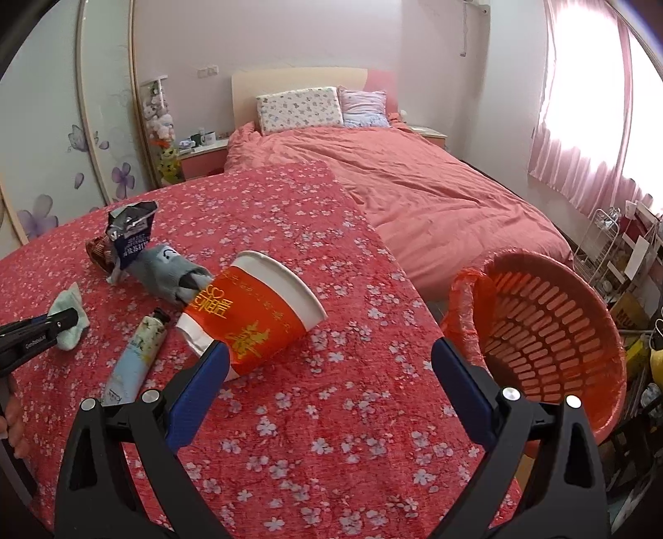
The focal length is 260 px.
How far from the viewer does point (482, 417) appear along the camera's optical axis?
0.059 m

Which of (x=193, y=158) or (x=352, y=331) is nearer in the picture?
(x=352, y=331)

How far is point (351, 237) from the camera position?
0.912 ft

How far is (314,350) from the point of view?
0.577 ft

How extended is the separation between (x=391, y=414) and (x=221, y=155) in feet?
6.467

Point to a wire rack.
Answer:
[591,250]

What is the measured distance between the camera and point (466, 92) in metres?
2.080

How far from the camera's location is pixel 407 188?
0.996 m

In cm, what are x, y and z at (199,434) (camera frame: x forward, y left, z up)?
(12.2, 8.4, -10.5)

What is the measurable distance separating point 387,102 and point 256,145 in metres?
1.344

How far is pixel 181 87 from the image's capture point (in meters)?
1.445

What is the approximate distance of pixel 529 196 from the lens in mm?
1885

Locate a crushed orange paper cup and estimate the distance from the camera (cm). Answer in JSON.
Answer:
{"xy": [257, 311], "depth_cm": 15.5}

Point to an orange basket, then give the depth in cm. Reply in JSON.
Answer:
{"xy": [539, 332], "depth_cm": 30.6}

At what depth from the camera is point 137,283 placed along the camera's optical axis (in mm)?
219

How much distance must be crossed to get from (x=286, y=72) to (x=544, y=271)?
2.182 metres

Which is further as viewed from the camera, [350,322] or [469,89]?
[469,89]

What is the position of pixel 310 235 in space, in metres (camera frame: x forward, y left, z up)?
(0.280, 0.023, 0.037)

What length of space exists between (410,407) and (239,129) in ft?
6.785

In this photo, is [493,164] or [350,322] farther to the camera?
[493,164]

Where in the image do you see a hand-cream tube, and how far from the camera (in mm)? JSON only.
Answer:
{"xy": [136, 357], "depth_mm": 141}
